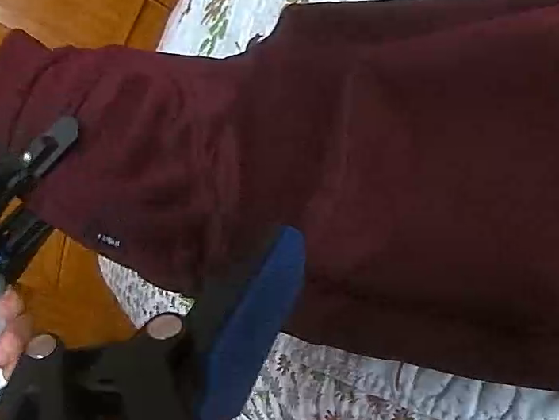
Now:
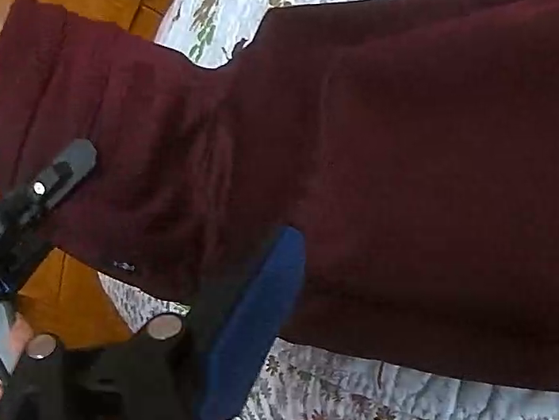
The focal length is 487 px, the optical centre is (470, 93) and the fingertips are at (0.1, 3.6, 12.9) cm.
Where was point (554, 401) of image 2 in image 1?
out of view
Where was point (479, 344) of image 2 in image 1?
[484, 344]
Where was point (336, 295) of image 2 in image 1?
[341, 295]
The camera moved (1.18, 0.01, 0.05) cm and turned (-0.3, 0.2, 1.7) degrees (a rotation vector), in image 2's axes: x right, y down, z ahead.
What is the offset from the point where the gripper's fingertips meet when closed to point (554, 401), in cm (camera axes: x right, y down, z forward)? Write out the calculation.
Match in image 1: out of view, so can't triangulate
Depth ≈ 14.9 cm
Right of the camera ≈ 3.0 cm
Down from the camera ≈ 11.1 cm
From the fingertips = (right, down, depth) - fingertips = (3.0, 11.1, 14.9) - (0.1, 3.6, 12.9) = (2.9, 7.5, 2.0) cm
Would closing now pinch that exact spot? no
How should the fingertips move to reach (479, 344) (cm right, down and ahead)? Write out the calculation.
Match in image 1: (484, 344)
Lens distortion: too large to triangulate
Depth ≈ 15.7 cm
Right of the camera ≈ 0.3 cm
Down from the camera ≈ 8.9 cm
From the fingertips = (right, down, depth) - fingertips = (0.3, 8.9, 15.7) - (0.1, 3.6, 12.9) = (0.2, 5.3, 2.8) cm
Would closing now pinch that exact spot? no
